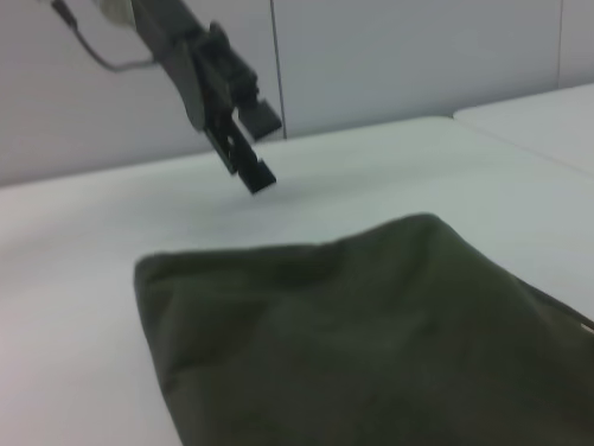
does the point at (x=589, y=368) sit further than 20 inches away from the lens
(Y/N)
N
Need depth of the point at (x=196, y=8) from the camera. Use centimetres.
roughly 78.6 centimetres
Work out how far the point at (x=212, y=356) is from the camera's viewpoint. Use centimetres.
roughly 41.7 centimetres
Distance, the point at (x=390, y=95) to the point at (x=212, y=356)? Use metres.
roughly 0.561 metres
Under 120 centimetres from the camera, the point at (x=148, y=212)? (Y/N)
Y
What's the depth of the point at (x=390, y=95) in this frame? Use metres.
roughly 0.897 metres
